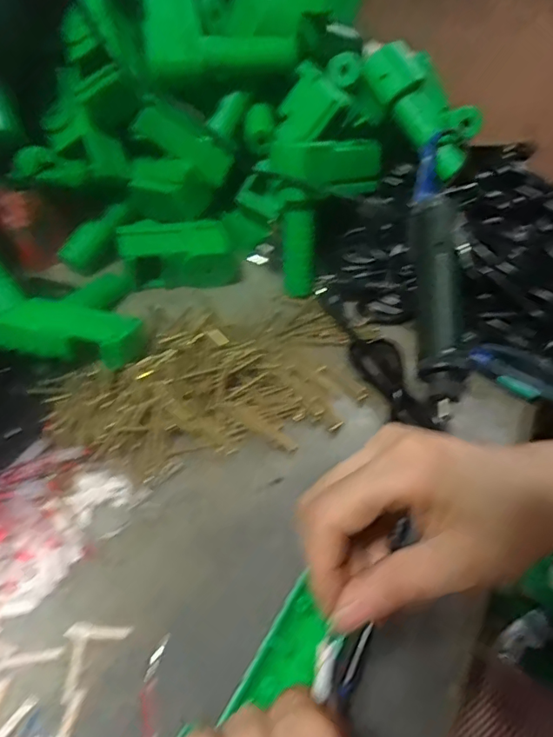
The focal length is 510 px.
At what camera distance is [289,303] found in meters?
0.54

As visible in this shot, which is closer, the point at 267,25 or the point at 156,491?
the point at 156,491

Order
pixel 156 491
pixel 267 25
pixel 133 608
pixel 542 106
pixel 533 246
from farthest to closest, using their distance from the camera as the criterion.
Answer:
pixel 542 106 > pixel 267 25 > pixel 533 246 > pixel 156 491 > pixel 133 608

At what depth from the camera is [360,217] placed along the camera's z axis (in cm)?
54.3

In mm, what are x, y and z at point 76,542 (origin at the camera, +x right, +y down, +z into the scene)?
(-123, 107, 315)

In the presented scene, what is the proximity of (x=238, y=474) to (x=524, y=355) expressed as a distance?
11.93 inches

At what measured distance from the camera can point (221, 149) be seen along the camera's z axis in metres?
0.53

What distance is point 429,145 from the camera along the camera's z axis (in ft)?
1.62

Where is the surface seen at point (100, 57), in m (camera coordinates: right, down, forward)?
(-0.164, -0.290, 0.478)

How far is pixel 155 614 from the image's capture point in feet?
0.96

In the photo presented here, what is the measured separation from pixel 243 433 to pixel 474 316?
10.59 inches

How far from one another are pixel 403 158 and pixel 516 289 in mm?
185

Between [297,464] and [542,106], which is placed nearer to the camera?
[297,464]

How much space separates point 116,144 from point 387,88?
0.934ft

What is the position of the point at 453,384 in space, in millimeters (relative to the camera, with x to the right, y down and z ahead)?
(143, 13, 413)

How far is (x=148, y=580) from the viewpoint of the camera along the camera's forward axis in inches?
11.96

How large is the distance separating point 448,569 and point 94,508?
0.758ft

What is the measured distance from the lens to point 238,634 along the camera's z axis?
29.2 cm

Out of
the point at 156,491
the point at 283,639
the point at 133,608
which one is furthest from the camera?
the point at 156,491

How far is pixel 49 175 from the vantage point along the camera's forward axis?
19.19 inches

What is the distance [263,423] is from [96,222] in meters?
0.30

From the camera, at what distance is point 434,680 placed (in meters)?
0.28

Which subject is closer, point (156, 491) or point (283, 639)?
point (283, 639)
